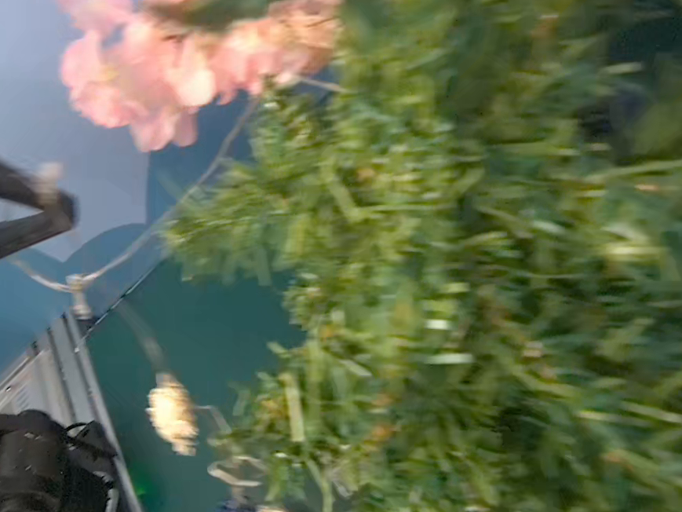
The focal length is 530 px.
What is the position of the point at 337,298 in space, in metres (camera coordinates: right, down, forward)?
(-0.002, 0.013, 0.170)

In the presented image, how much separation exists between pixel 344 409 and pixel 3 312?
704 mm

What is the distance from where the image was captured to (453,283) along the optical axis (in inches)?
5.99

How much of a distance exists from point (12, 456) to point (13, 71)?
419mm

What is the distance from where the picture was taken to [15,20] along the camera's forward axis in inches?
21.79

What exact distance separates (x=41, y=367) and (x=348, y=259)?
69.1 cm

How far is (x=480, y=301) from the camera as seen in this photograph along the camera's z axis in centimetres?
15.9

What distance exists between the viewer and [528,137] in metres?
0.16

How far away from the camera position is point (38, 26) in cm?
57.0

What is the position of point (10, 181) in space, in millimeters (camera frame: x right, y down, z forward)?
(-162, -35, 235)

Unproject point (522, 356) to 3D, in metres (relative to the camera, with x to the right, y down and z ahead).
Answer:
(0.049, 0.027, 0.161)

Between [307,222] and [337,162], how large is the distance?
19mm

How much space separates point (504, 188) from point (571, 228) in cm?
2.0

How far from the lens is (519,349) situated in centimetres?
16.3

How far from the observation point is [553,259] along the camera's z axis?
0.510 ft

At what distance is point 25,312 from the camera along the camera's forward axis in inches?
27.59

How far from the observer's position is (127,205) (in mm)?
721
